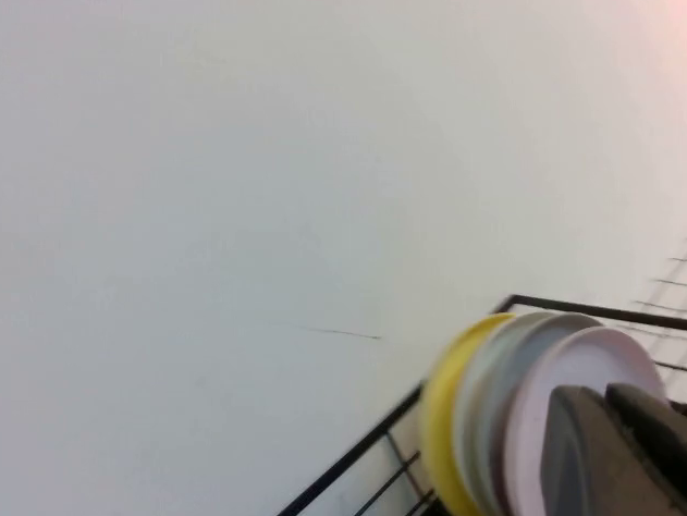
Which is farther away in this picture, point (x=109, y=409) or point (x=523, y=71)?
Point (x=523, y=71).

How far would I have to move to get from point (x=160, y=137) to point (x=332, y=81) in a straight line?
0.158 metres.

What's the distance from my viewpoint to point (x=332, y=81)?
0.538 metres.

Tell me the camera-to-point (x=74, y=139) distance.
0.415 metres.

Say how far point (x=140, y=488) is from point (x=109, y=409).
0.063 metres.

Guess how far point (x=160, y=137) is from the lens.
0.449 metres.

